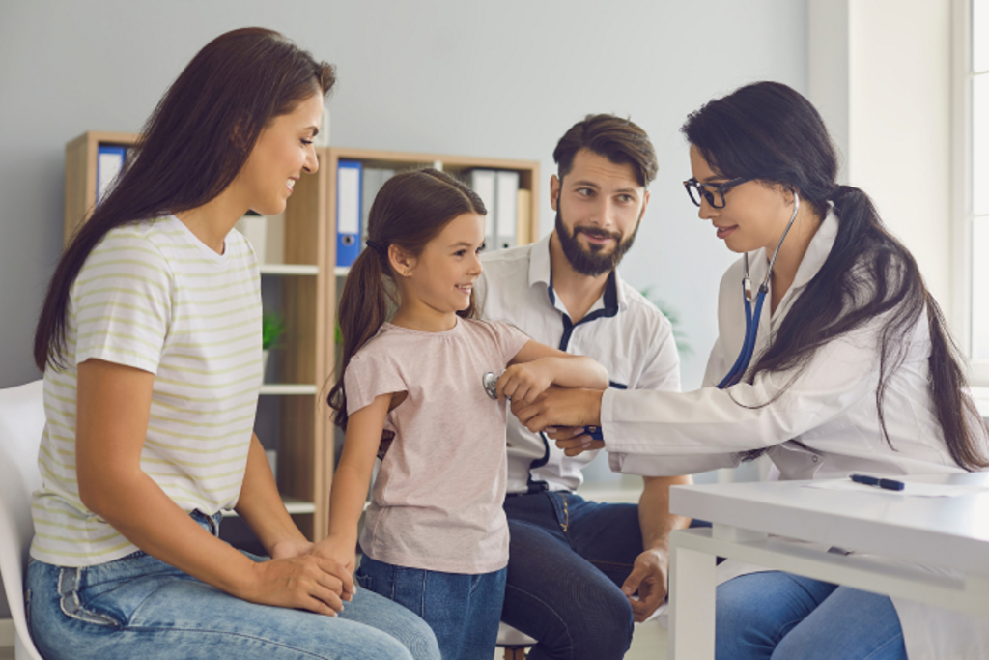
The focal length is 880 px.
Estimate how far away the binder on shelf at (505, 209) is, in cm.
301.2
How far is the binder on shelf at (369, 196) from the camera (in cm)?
290.8
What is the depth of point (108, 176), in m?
2.63
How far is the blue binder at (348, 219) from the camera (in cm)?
285.9
